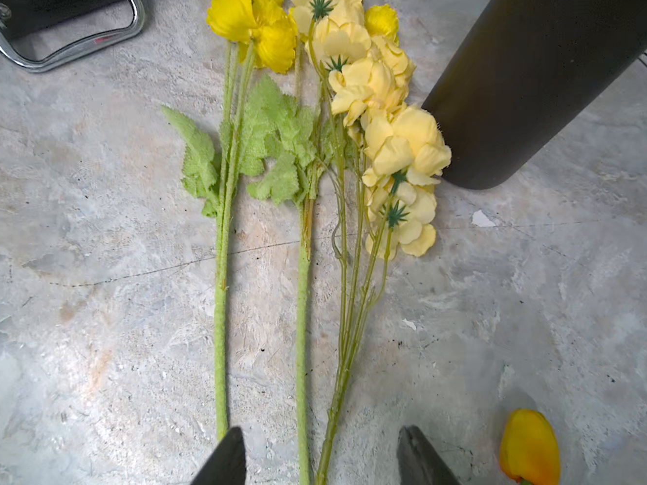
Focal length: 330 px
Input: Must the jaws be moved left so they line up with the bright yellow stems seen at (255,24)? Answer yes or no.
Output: Yes
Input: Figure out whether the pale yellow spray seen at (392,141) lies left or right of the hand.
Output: Right
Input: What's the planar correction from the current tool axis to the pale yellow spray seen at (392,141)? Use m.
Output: 0.050 m to the right / 0.055 m up
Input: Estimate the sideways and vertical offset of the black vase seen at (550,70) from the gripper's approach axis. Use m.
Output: 0.136 m to the right / 0.094 m up
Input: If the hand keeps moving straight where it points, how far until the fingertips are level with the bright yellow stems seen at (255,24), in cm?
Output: 25.8 cm
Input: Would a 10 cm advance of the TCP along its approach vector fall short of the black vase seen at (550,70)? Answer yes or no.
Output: Yes
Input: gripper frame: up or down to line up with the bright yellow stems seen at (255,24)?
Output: Up
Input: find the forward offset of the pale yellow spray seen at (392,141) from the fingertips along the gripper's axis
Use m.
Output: 0.172 m
